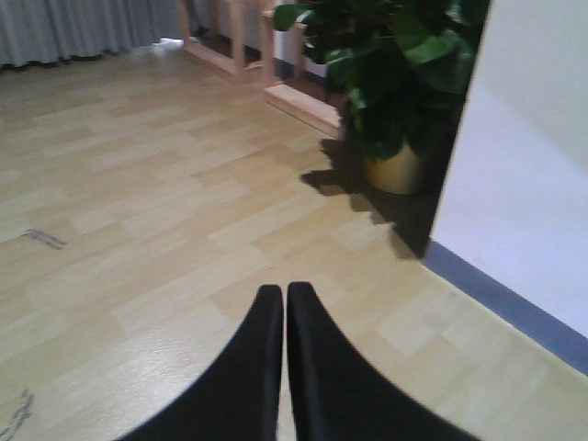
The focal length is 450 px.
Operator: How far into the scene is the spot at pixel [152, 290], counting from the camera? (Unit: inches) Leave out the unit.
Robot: 53.2
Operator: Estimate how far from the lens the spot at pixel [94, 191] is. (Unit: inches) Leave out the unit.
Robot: 58.0
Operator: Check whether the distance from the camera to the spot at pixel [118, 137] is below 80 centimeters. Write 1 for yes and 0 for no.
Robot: 0
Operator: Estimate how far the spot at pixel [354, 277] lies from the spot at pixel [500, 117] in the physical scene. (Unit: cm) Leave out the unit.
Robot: 63.1
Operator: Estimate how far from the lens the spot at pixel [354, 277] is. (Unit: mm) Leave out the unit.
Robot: 1437
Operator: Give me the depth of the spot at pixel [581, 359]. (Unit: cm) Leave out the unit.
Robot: 114.9
